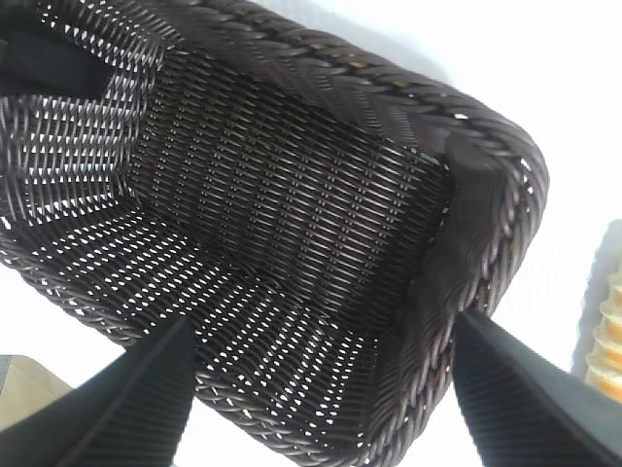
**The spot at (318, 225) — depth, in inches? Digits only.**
13.3

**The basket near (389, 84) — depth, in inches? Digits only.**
8.4

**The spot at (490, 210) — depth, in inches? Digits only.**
8.7

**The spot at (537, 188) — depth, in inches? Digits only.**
7.9

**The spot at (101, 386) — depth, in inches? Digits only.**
3.4

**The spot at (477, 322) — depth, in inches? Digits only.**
4.3

